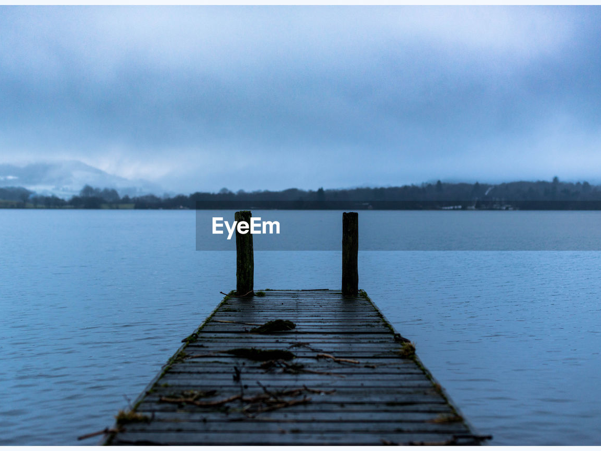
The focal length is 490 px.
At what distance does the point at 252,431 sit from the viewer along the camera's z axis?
480 cm

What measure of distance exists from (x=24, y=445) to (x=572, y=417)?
27.0 feet

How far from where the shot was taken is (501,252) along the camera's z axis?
40.0 meters

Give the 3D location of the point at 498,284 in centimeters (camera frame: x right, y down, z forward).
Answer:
(902, 269, 2234)

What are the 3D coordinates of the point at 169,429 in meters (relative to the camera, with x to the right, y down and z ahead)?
(-1.29, 2.01, 4.78)

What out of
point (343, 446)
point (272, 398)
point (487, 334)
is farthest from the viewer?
point (487, 334)

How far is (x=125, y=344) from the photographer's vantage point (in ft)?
38.4

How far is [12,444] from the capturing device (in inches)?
266

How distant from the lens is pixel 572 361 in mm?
10706

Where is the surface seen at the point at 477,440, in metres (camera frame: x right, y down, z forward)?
(1.68, 2.04, 4.63)

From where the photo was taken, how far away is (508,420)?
7.48 metres

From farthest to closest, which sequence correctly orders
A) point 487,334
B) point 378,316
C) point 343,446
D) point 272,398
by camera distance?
point 487,334 > point 378,316 > point 272,398 > point 343,446

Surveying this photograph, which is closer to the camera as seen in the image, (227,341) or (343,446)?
(343,446)

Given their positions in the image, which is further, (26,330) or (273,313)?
(26,330)

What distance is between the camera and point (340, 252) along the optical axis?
3900cm

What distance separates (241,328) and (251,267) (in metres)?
4.29

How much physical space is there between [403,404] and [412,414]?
0.24 m

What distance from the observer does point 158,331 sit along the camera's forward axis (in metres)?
13.0

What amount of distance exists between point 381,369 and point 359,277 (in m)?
18.4

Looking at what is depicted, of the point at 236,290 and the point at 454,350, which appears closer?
the point at 454,350

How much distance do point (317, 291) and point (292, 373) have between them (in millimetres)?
7857

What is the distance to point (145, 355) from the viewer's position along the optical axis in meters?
10.7

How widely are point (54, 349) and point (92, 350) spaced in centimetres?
85
